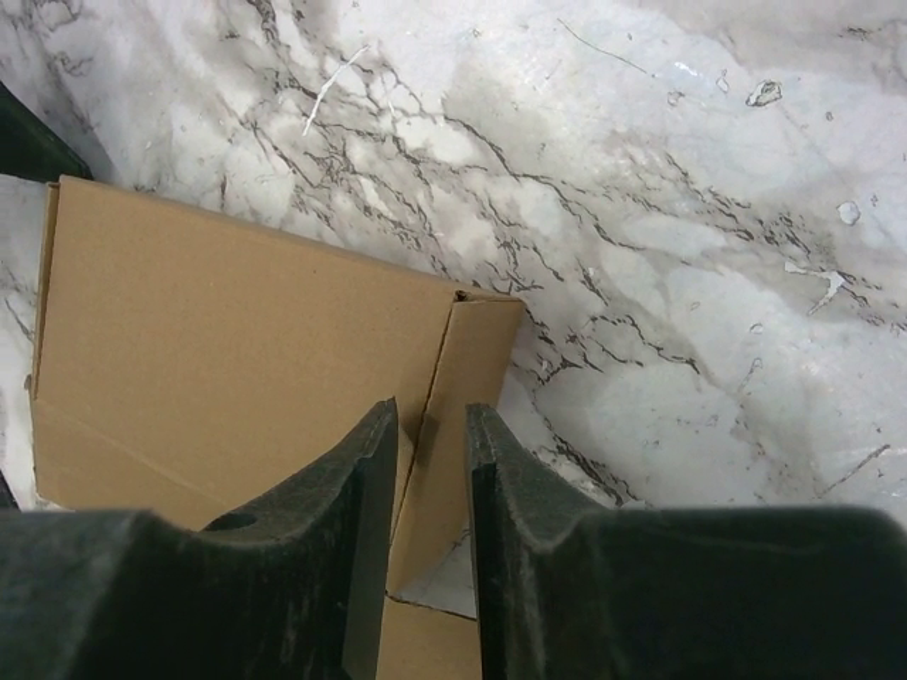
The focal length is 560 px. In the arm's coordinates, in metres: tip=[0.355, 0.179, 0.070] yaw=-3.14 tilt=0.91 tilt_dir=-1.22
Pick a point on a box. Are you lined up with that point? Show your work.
Box: pixel (213, 347)
Spot straight below the gripper: (436, 408)
Error right in the image ≈ -0.082 m
Error up in the image ≈ 0.015 m
Image right, in the arm's axes = (cos(yaw), sin(yaw)) = (cos(-3.14), sin(-3.14)) = (-1.000, -0.002)
Image up, in the arm's axes = (-sin(yaw), cos(yaw)) = (0.002, -1.000)
Move = error right * image right + error up * image up = -0.082 * (-1.000, -0.002) + 0.015 * (0.002, -1.000) = (0.082, -0.015) m
Target = tip + move = (0.355, 0.179) + (0.082, -0.015) = (0.437, 0.164) m
Distance to move = sqrt(0.082^2 + (-0.015)^2) = 0.083 m
Lined up (within 0.02 m)? 0.083 >= 0.02, so no
